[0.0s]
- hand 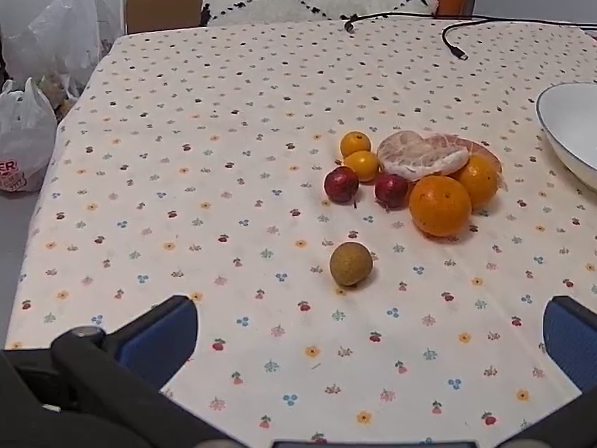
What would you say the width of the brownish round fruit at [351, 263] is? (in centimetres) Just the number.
2.8
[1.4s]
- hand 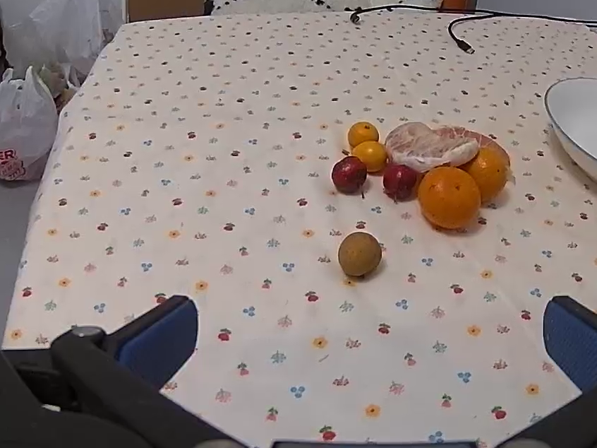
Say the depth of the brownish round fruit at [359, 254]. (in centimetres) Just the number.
31.2
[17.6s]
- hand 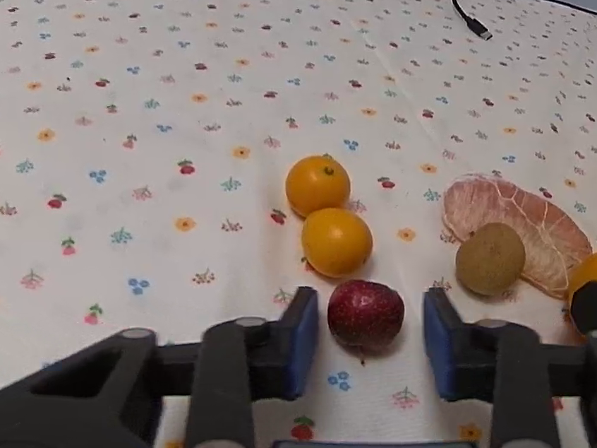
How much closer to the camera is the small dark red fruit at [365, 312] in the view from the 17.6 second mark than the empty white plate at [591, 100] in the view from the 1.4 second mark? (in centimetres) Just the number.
36.8
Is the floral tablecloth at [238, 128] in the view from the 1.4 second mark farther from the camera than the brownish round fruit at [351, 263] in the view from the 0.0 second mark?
yes
